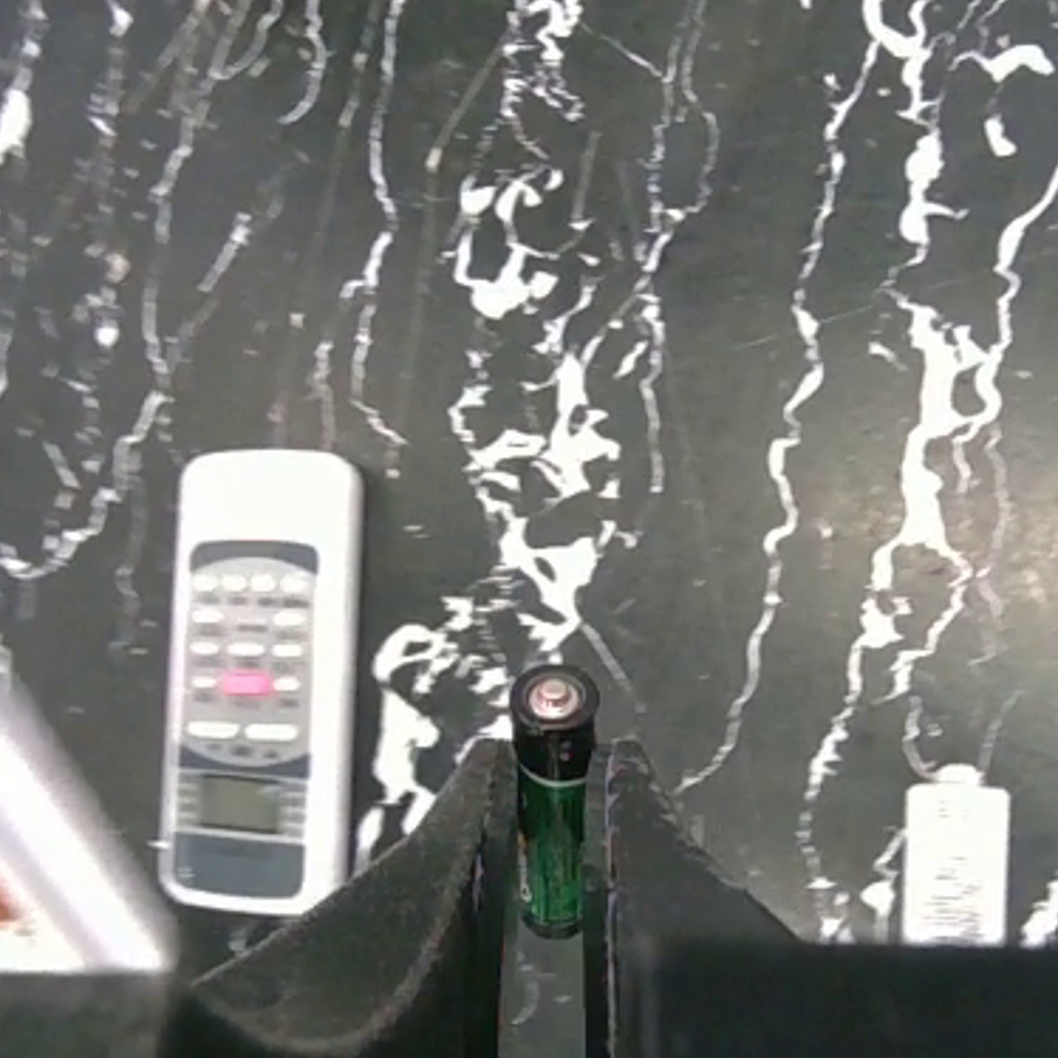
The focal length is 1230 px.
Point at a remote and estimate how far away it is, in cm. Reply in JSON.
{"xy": [264, 598], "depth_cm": 35.3}
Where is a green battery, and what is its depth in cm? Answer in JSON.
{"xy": [555, 697], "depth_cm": 14.0}
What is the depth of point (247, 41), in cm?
38.4
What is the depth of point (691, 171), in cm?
34.2
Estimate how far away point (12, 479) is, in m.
0.40
